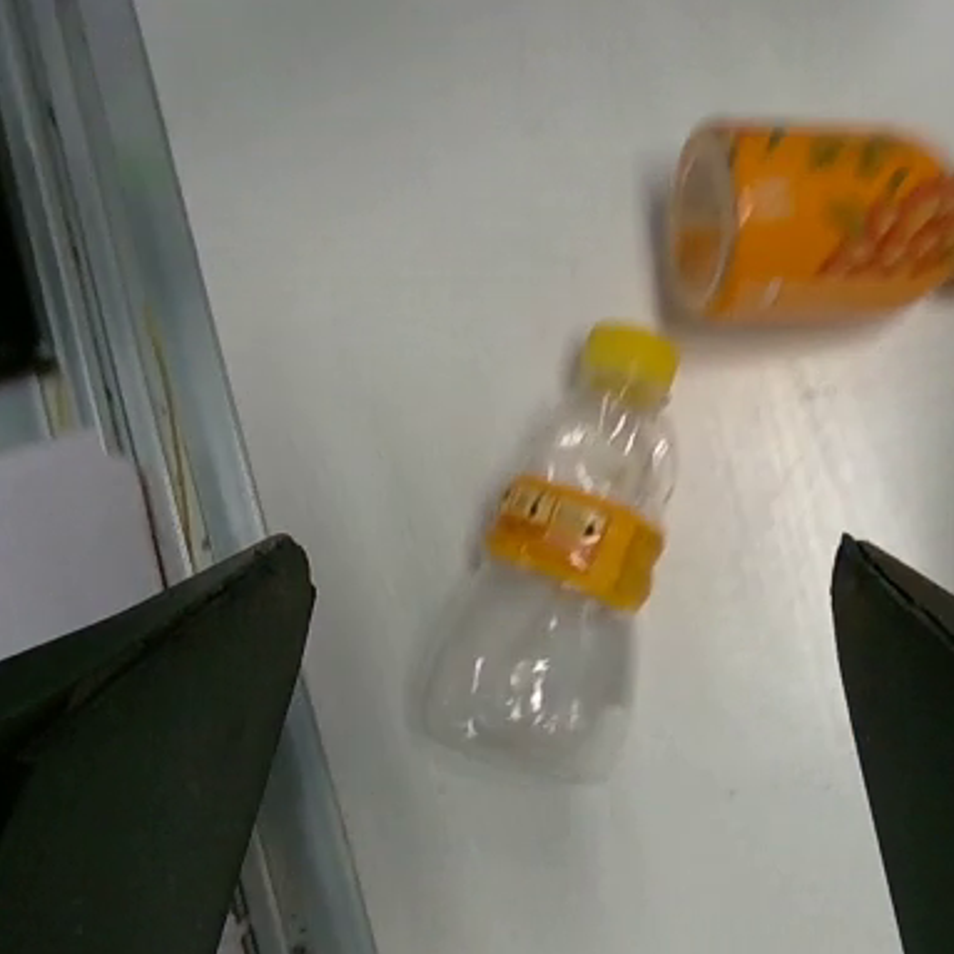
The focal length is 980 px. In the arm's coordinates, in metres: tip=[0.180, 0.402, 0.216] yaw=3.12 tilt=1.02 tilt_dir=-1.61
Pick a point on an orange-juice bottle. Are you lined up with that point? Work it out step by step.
Orange-juice bottle: pixel (823, 222)
Spot straight below the gripper: (577, 571)
Error right in the picture ≈ 0.071 m
Error up in the picture ≈ 0.103 m
Picture right, in the arm's axes = (cos(yaw), sin(yaw)) = (cos(3.12), sin(3.12)) = (-1.000, 0.022)
Picture up, in the arm's axes = (-sin(yaw), cos(yaw)) = (-0.022, -1.000)
Move = error right × picture right + error up × picture up = 0.071 × (-1.000, 0.022) + 0.103 × (-0.022, -1.000) = (-0.073, -0.101) m
Goal = tip + move = (0.180, 0.402) + (-0.073, -0.101) = (0.107, 0.301) m
Distance to move = √((-0.073)² + (-0.101)²) = 0.125 m
Lined up (within 0.02 m)? 0.125 ≥ 0.02, so no
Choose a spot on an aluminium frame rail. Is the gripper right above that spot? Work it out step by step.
Aluminium frame rail: pixel (165, 464)
Spot straight below the gripper: (577, 571)
Error right in the picture ≈ -0.148 m
Error up in the picture ≈ 0.038 m
Picture right, in the arm's axes = (cos(yaw), sin(yaw)) = (cos(3.12), sin(3.12)) = (-1.000, 0.022)
Picture up, in the arm's axes = (-sin(yaw), cos(yaw)) = (-0.022, -1.000)
Move = error right × picture right + error up × picture up = -0.148 × (-1.000, 0.022) + 0.038 × (-0.022, -1.000) = (0.147, -0.041) m
Goal = tip + move = (0.180, 0.402) + (0.147, -0.041) = (0.327, 0.361) m
Distance to move = √(0.147² + (-0.041)²) = 0.153 m
Lined up (within 0.02 m)? 0.153 ≥ 0.02, so no
